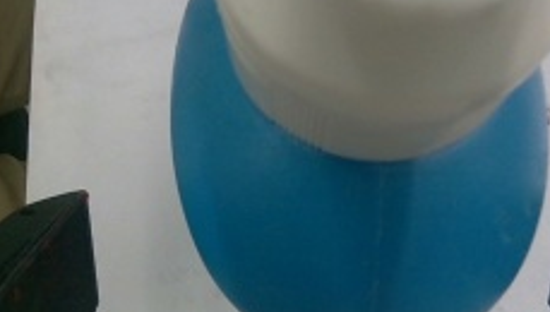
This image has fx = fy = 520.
**distance camera point (176, 20)
Report lengths in cm. Round it.**
27 cm.

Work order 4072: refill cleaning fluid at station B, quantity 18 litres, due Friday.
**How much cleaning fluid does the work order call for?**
18 litres

**camera to the bottle @ (359, 246) distance pls
Report lengths in cm. Round it.**
6 cm.

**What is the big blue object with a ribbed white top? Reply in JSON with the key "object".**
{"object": "bottle"}

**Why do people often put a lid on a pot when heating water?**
A lid keeps the heat and steam in, so the water boils sooner.

**Any idea how far point (18, 87) is from point (176, 20)? Report lengths in cm. Round it.**
22 cm.

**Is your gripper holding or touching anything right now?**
No, your gripper doesn't appear to be holding or touching anything.

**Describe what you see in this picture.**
A close-up, slightly blurry view shows a blue bottle with a large white cap in front of a pale surface, with a dark pointed object at the lower left.

**how far apart the bottle @ (359, 246) and point (534, 253)
Report lengths in cm. Round it.**
20 cm.

